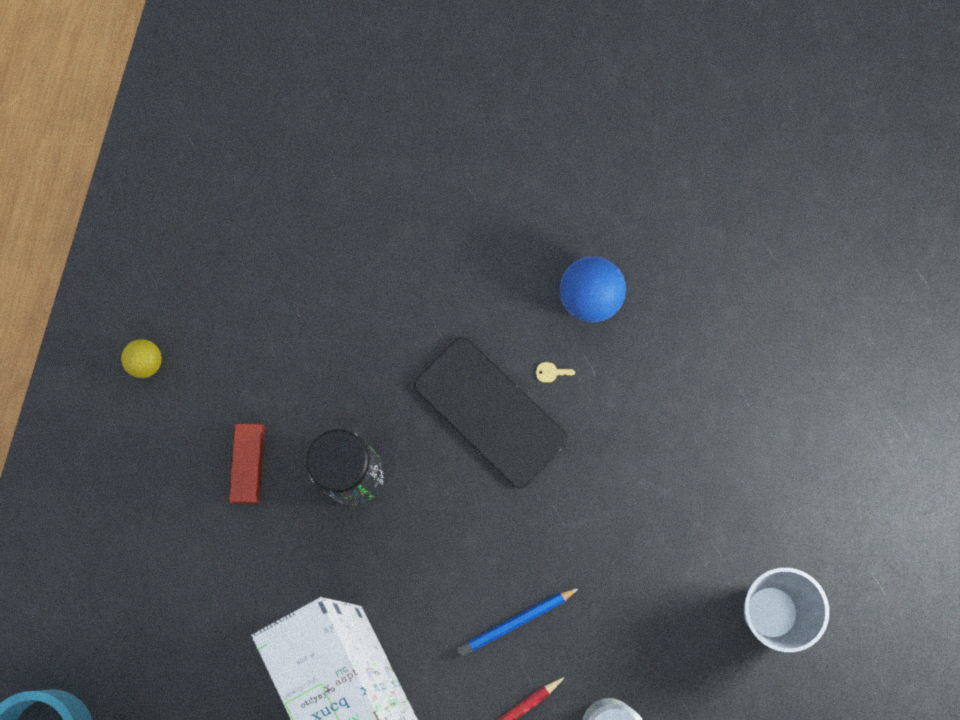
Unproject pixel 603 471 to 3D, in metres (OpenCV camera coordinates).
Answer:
(0.124, 0.112, 1.230)

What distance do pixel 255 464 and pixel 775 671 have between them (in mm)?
550

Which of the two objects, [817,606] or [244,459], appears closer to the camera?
[817,606]

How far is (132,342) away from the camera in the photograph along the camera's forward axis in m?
1.258

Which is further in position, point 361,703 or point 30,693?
point 30,693

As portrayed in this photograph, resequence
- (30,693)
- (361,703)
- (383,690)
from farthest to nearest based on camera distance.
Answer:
1. (30,693)
2. (383,690)
3. (361,703)

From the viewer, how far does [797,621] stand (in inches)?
46.20

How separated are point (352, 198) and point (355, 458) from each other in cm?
31.6

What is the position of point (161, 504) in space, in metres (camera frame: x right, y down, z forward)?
(-0.325, 0.148, 1.250)

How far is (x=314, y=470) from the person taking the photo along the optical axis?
1.144m

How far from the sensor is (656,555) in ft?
3.964

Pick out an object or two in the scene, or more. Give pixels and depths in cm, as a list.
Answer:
- ball [141, 358]: 124.7 cm
- key [550, 372]: 125.4 cm

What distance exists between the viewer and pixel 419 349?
1271 mm

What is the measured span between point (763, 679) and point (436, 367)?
1.454 ft

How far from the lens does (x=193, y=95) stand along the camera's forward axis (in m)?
1.354

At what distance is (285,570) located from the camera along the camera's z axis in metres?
1.227

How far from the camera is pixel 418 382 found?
1255mm

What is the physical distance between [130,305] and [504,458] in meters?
0.432
